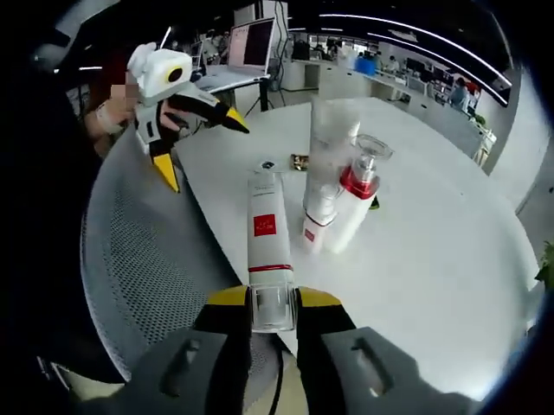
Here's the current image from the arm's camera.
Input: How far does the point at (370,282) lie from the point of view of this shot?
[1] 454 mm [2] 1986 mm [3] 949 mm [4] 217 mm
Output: 4
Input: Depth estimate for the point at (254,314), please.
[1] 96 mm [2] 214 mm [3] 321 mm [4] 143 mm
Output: 1
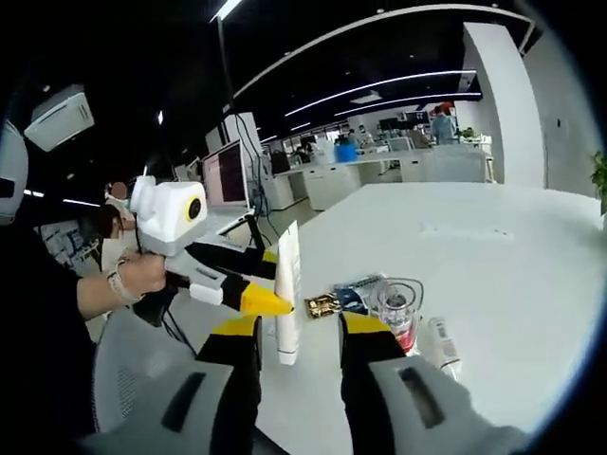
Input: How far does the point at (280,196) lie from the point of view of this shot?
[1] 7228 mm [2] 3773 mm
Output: 2
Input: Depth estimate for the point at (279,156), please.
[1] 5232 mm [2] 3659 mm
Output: 2
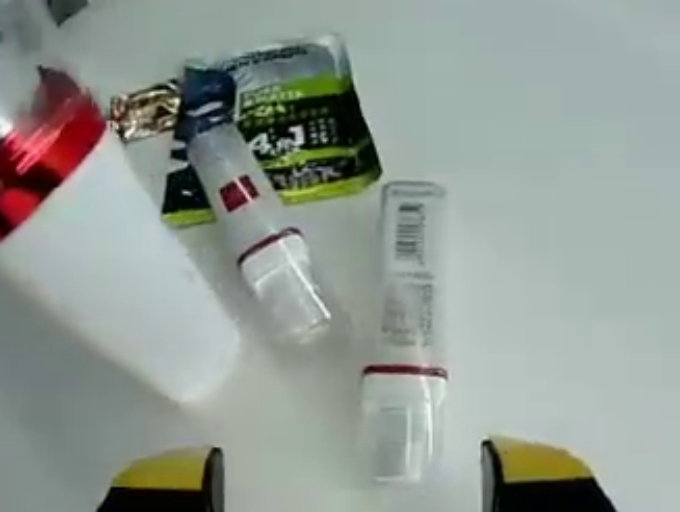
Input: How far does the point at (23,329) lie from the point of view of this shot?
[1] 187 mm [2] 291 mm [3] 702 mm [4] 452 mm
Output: 1
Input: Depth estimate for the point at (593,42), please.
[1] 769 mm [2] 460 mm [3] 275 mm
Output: 3
